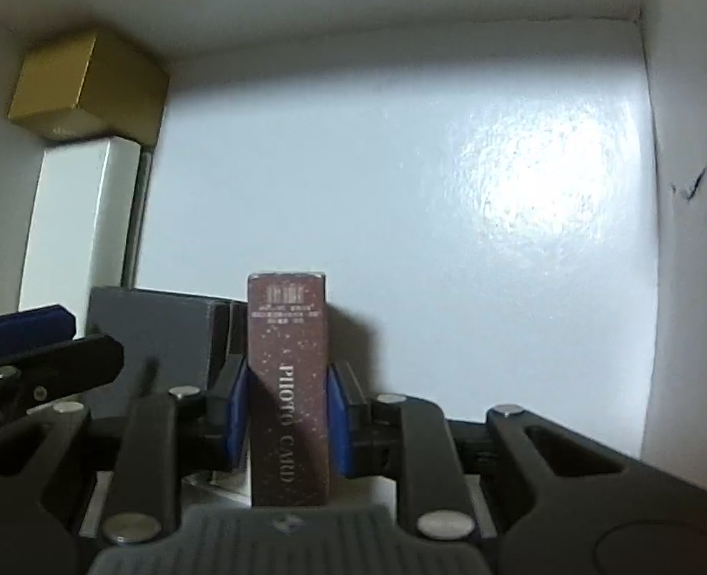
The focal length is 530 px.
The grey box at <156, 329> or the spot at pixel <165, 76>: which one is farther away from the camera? The spot at pixel <165, 76>.
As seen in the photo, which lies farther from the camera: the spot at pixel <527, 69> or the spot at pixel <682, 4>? The spot at pixel <527, 69>.
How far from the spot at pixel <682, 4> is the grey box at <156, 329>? About 213 mm.
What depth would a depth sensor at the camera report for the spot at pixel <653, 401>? About 158 mm.
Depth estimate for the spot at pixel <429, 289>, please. About 197 mm.
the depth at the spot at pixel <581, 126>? About 180 mm.
